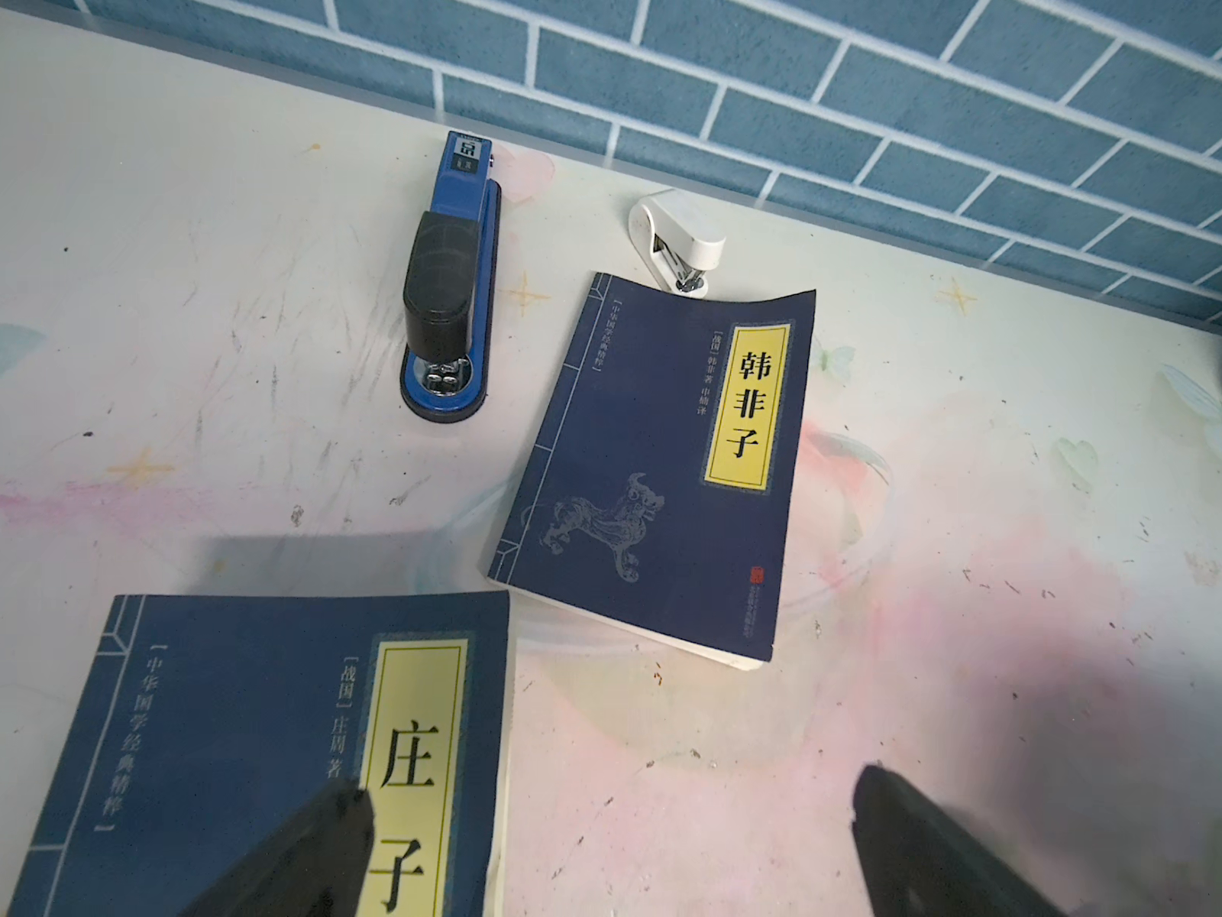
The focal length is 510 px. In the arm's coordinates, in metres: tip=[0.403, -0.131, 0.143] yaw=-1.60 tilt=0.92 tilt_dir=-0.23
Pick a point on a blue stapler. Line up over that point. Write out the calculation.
Blue stapler: at (451, 294)
Going straight down, the gripper lands at: (532, 756)
Offset right in the picture: about -0.050 m
Offset up in the picture: about 0.163 m
Picture right, in the arm's axes = (cos(yaw), sin(yaw)) = (cos(-1.60), sin(-1.60)) = (-0.029, -1.000)
Picture up, in the arm's axes = (-sin(yaw), cos(yaw)) = (1.000, -0.029)
Move = offset right * picture right + offset up * picture up = -0.050 * (-0.029, -1.000) + 0.163 * (1.000, -0.029) = (0.164, 0.045) m
Target = tip + move = (0.403, -0.131) + (0.164, 0.045) = (0.567, -0.086) m
Length of the move = sqrt(0.164^2 + 0.045^2) = 0.170 m
Lined up already (within 0.02 m)? 0.170 >= 0.02, so no
